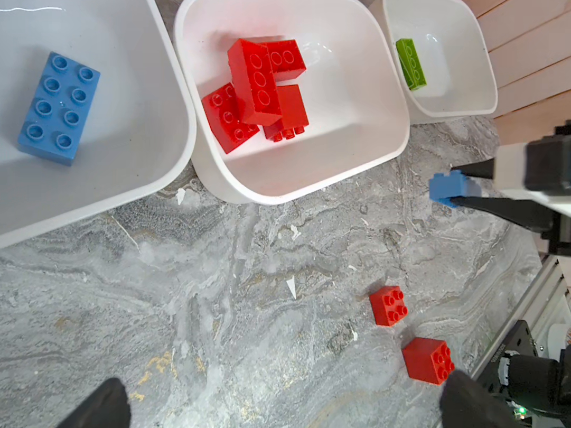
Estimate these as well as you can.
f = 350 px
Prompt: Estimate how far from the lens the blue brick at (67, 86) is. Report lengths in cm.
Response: Estimated at 23.7 centimetres.

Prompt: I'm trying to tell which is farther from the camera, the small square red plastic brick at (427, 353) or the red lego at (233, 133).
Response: It's the small square red plastic brick.

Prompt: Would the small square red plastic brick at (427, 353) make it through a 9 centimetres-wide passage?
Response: Yes.

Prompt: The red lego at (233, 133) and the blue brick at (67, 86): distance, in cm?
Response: Around 12.1 centimetres.

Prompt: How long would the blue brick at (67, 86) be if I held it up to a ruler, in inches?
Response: 2.6 inches, roughly.

